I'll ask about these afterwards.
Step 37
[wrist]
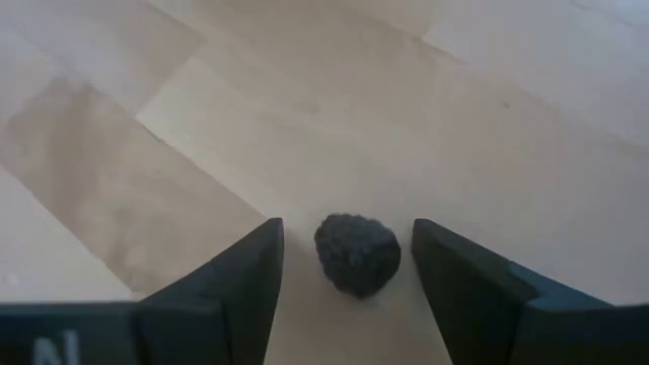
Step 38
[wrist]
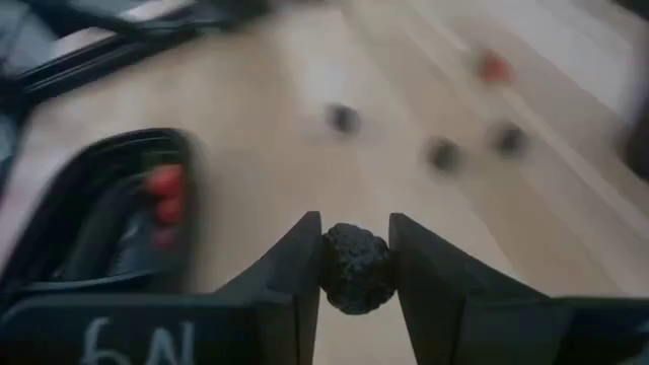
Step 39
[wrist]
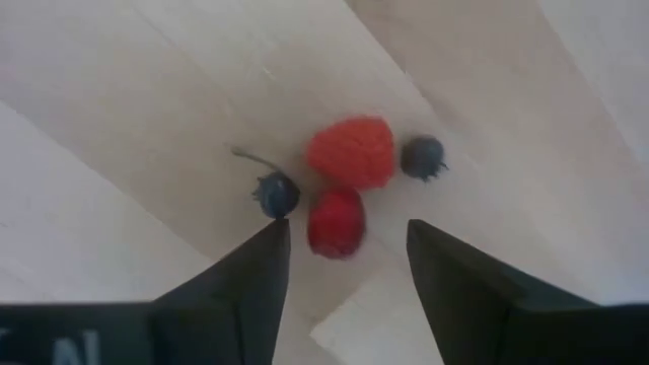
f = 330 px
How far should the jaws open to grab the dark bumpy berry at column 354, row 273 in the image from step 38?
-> 1.9 cm
